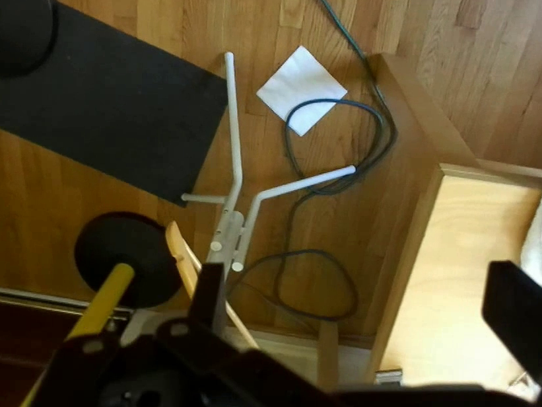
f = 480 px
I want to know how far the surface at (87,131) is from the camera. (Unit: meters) about 1.316 m
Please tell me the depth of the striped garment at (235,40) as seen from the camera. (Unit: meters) not in the image
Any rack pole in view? yes
